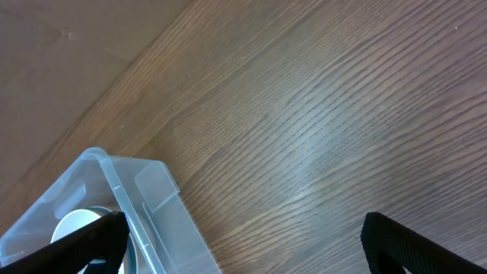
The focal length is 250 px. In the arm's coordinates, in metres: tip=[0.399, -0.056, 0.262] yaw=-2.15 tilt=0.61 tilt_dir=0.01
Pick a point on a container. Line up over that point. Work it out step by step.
Container: at (176, 253)
Where the gripper would land: (313, 172)
Offset right in the picture ~ -0.225 m
Offset up in the picture ~ -0.144 m
Picture right, in the arm's axes = (cos(yaw), sin(yaw)) = (cos(-2.15), sin(-2.15)) = (-0.547, -0.837)
Picture up, in the arm's axes = (-sin(yaw), cos(yaw)) = (0.837, -0.547)
Move = offset right * picture right + offset up * picture up = -0.225 * (-0.547, -0.837) + (-0.144) * (0.837, -0.547) = (0.003, 0.267) m
Goal = tip + move = (0.399, -0.056) + (0.003, 0.267) = (0.402, 0.211) m
Distance to move = sqrt(0.003**2 + 0.267**2) = 0.267 m
Lined up before moving (within 0.02 m)? 0.267 >= 0.02, so no
